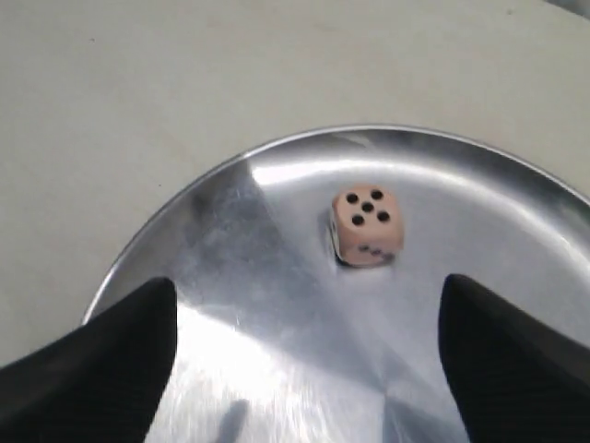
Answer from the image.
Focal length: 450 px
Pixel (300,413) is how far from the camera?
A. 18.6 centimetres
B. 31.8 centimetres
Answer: A
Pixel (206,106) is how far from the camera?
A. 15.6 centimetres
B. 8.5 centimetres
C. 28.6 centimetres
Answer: C
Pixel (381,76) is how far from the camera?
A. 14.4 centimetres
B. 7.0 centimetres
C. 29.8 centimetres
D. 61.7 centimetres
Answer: C
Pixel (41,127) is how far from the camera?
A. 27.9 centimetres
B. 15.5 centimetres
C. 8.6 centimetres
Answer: A
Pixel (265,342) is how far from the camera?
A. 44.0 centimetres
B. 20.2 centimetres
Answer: B
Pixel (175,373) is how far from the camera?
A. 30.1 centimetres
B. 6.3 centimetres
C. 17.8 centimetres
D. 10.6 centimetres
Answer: D
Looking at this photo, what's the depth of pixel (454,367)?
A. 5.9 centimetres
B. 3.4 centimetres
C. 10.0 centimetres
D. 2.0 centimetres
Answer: C
